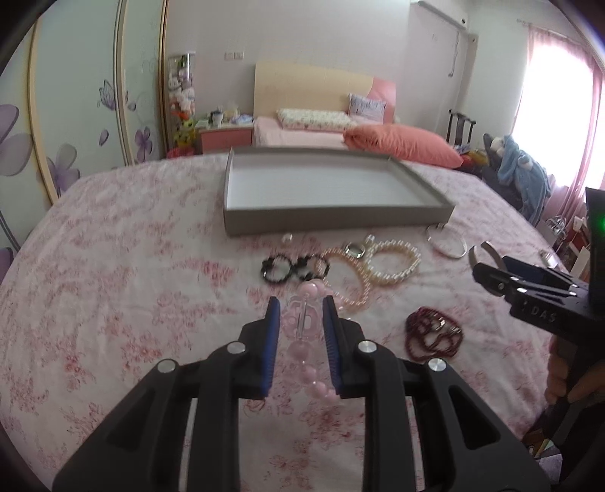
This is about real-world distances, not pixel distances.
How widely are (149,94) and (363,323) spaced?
2099 millimetres

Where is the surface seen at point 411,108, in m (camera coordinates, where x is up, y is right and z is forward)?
(1.658, 1.314, 2.189)

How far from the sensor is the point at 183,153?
1676 millimetres

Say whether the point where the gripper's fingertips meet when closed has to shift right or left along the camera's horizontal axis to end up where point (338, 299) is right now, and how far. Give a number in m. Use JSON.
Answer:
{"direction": "right", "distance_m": 0.032}

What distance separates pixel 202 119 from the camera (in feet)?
5.664

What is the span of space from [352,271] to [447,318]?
10.9cm

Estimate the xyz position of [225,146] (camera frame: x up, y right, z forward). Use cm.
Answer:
(84.9, -64.5, 175.9)

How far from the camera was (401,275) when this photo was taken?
219 millimetres

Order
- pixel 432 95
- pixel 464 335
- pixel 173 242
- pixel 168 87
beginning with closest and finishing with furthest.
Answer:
pixel 464 335 → pixel 173 242 → pixel 168 87 → pixel 432 95

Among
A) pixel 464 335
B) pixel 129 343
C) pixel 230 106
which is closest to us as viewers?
pixel 129 343

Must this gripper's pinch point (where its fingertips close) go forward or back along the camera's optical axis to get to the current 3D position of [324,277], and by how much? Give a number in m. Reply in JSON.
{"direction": "forward", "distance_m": 0.082}

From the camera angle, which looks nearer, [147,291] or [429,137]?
[147,291]

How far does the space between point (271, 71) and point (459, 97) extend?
8.135 feet

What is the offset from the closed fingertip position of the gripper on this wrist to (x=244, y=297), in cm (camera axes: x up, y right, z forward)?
(-0.8, -4.8, 5.9)

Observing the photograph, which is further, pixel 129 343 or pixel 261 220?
pixel 261 220

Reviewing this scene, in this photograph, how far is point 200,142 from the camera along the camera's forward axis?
174.5 cm

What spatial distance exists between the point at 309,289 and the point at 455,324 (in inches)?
6.30

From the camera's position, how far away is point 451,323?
0.182 meters

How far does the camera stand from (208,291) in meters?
0.189

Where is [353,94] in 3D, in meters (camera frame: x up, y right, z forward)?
(1.479, 0.507, 1.873)

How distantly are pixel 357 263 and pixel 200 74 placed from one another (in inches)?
89.05

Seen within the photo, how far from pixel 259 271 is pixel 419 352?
16.0 cm

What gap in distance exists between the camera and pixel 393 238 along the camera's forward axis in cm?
27.2

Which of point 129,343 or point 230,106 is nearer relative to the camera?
point 129,343

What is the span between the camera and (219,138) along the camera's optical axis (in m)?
1.703

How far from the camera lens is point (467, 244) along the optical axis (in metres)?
0.284

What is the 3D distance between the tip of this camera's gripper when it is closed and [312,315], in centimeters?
0.8
